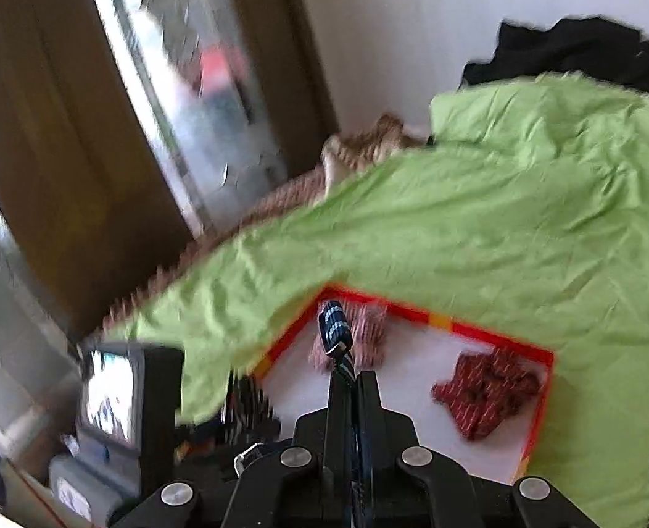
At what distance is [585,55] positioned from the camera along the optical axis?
0.489 metres

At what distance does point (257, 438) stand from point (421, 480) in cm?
23.7

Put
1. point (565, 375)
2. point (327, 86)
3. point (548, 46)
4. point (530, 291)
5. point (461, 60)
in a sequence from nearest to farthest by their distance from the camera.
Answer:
point (565, 375) < point (530, 291) < point (548, 46) < point (461, 60) < point (327, 86)

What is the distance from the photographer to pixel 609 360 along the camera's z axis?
0.297 metres

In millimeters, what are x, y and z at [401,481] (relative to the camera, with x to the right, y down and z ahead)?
(16, 47, 71)

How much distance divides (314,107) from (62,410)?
1.223m

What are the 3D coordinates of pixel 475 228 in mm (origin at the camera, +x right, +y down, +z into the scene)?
(212, -52, 503)

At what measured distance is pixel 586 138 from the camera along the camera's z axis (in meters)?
0.479

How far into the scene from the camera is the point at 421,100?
1010mm

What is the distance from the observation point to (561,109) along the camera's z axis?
49.8cm

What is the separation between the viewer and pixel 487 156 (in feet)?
1.960

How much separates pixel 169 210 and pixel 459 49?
871mm

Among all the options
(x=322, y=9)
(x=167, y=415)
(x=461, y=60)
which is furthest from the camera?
(x=322, y=9)

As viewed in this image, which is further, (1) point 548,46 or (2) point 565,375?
(1) point 548,46

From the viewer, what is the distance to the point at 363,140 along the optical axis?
0.787 meters

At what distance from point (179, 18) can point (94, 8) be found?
237mm

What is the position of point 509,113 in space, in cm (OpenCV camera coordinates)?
(31.2, -26.3, 55.8)

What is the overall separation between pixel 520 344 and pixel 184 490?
13.12 inches

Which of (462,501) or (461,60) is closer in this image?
(462,501)

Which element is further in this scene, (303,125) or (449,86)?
(303,125)

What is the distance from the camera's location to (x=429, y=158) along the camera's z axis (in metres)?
0.629

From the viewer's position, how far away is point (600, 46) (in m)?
0.474

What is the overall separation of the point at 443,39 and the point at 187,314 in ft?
2.927
